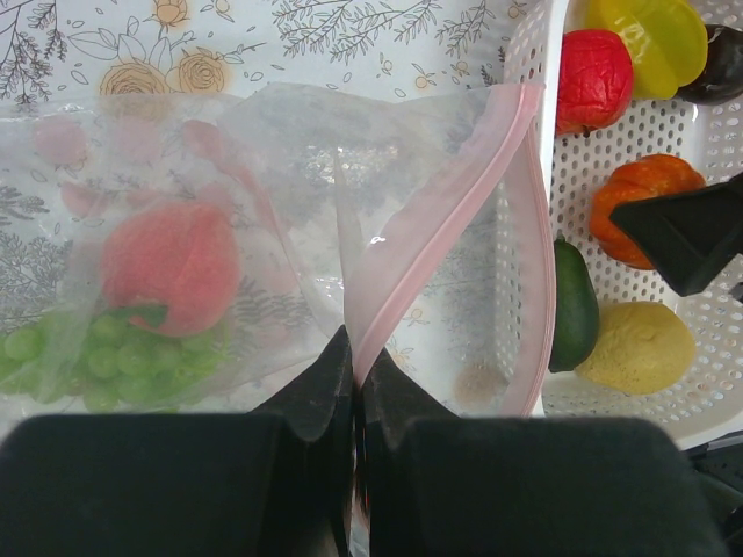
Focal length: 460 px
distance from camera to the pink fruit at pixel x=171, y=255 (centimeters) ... 28.2
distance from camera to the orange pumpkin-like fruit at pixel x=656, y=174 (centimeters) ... 30.3
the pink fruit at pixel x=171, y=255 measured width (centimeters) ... 8.4
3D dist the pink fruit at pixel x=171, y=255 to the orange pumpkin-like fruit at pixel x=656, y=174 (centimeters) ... 32.2
